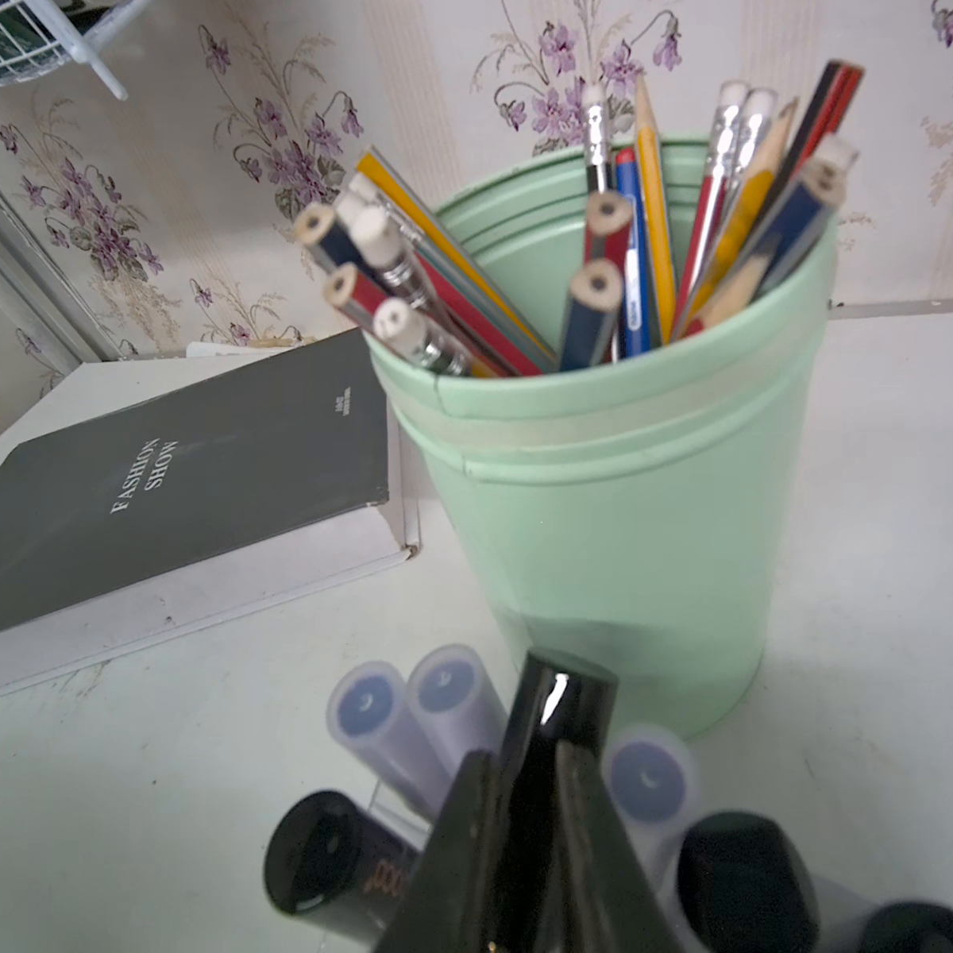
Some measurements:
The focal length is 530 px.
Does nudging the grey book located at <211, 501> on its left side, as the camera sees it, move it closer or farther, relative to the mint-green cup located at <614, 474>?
closer

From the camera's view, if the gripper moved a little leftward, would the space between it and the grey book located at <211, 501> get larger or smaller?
smaller

